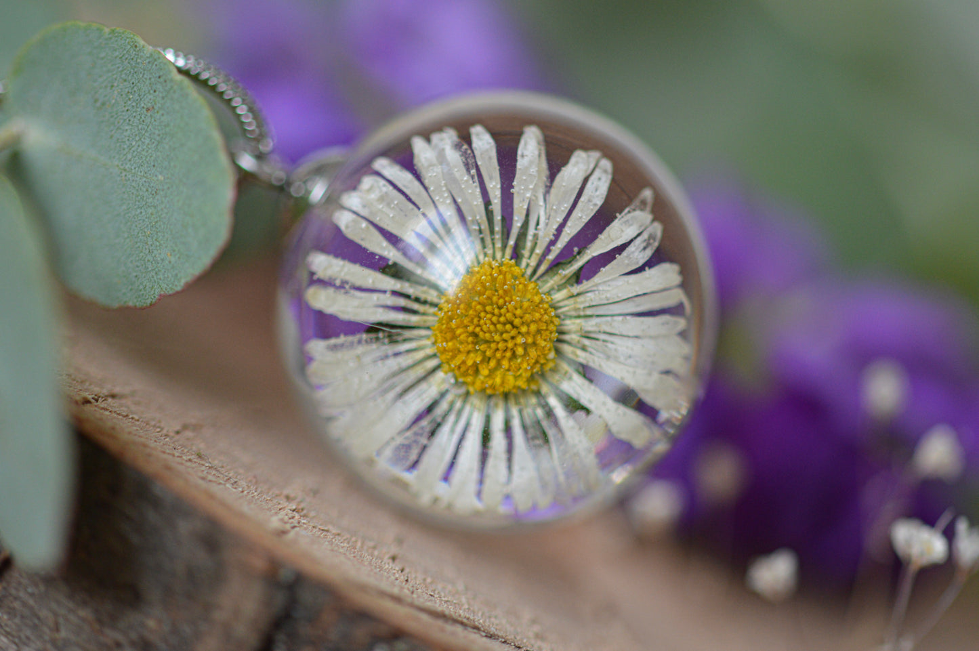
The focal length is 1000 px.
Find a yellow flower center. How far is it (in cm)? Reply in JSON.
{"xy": [495, 329], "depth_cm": 5.4}
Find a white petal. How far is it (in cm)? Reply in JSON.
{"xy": [365, 277], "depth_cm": 5.6}
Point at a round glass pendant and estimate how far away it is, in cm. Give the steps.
Location: (497, 309)
Edges: (409, 509), (589, 112)
Span in the image = sqrt((589 - 409)^2 + (509 - 112)^2) = 436 px
Actual span ≈ 2.4 cm
Depth = focal length * actual span / span in the image = 1000 * 2.4 / 436 = 5.5 cm
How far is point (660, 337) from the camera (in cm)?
5.7
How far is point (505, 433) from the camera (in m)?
0.056
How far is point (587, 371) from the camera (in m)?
0.055
